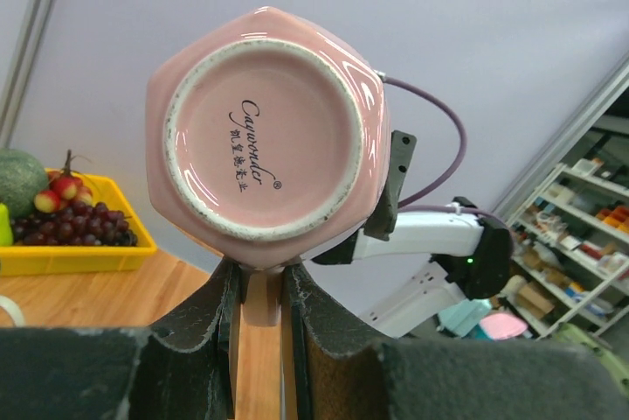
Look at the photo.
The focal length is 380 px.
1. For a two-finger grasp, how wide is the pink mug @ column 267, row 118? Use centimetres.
Approx. 6.1 cm.
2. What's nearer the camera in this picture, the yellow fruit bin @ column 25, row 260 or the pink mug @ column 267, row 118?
The pink mug.
